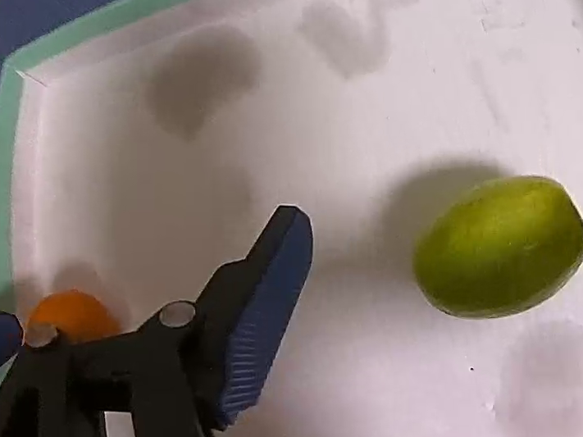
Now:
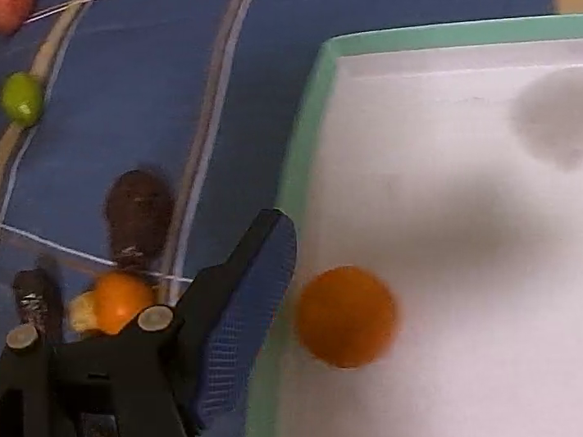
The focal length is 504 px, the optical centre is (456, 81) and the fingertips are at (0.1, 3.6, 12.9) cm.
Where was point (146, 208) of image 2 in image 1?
out of view
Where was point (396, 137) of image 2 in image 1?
[71, 137]
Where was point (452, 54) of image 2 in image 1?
[98, 45]
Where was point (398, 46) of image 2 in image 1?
[59, 47]
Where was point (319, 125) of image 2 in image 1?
[13, 141]
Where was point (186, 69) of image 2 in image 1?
out of view
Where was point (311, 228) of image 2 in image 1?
[23, 238]
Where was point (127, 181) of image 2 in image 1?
out of view
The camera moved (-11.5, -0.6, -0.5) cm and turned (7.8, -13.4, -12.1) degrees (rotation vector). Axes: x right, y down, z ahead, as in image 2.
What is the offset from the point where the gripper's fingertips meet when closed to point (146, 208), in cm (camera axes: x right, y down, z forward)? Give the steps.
In image 1: out of view, so can't triangulate
Depth by eye ≈ 20.9 cm
Right of the camera ≈ -15.3 cm
Down from the camera ≈ 6.2 cm
Offset = (right, down, depth) - fingertips = (-15.3, 6.2, 20.9) - (0.1, 3.6, 12.9) = (-15.4, 2.6, 8.0) cm
Between the fingers? no
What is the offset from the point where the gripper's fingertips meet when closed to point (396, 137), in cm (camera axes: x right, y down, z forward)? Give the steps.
In image 1: (71, 137)
Lens distortion: too large to triangulate
Depth by eye ≈ 23.1 cm
Right of the camera = (x - centre x) · depth / focal length = (396 - 456) · 23.1 / 504 = -2.8 cm
Down from the camera = (y - centre y) · depth / focal length = (137 - 81) · 23.1 / 504 = 2.6 cm
Offset = (right, down, depth) - fingertips = (-2.8, 2.6, 23.1) - (0.1, 3.6, 12.9) = (-2.9, -1.0, 10.2) cm
Between the fingers? no
